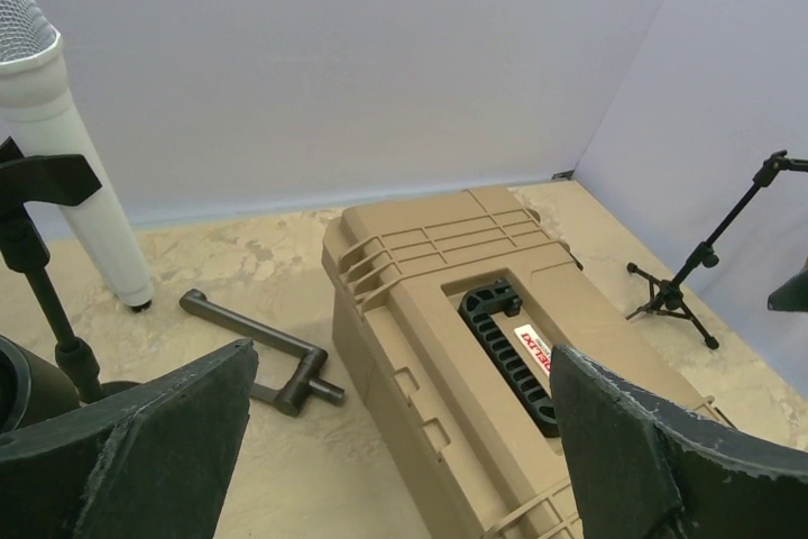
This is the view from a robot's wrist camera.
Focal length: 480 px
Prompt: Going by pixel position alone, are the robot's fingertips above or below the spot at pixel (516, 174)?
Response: below

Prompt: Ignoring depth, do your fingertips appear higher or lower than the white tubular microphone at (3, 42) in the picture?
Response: lower

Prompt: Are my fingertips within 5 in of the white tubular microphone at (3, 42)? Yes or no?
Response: no

